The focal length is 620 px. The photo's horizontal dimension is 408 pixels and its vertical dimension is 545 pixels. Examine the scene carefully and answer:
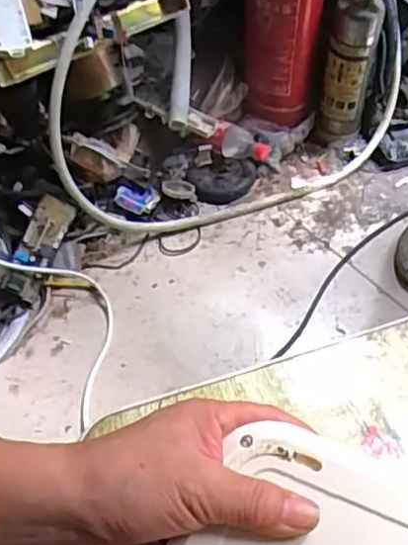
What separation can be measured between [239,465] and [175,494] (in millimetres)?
45

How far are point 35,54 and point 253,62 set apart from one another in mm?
458

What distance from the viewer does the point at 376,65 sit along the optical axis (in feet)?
4.133

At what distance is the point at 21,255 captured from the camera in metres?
1.042

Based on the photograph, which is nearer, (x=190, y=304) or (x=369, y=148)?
(x=190, y=304)

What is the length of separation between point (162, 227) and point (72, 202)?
0.544 ft

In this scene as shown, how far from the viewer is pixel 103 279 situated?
1099 millimetres

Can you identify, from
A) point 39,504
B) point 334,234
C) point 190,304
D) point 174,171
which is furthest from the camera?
point 174,171

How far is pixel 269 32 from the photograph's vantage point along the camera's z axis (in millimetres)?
1192

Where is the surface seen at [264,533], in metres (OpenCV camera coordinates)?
(0.030, 0.130, 0.297)

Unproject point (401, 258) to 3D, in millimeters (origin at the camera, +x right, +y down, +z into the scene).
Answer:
(356, -25, 1098)

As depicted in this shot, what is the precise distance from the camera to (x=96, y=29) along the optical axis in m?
1.023

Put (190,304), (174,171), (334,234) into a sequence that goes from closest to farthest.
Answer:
(190,304) → (334,234) → (174,171)

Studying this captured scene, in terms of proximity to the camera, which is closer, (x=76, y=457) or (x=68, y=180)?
(x=76, y=457)

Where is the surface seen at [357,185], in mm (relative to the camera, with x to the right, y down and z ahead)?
(308, -173, 1245)

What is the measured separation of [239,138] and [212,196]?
0.414ft

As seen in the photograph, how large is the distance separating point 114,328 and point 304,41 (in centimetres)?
65.9

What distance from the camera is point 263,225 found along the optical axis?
117.3 centimetres

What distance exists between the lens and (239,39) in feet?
4.078

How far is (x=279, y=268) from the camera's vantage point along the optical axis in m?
1.105

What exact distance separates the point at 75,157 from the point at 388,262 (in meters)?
0.585

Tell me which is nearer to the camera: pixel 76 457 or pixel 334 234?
pixel 76 457

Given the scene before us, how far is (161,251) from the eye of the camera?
114.4 centimetres
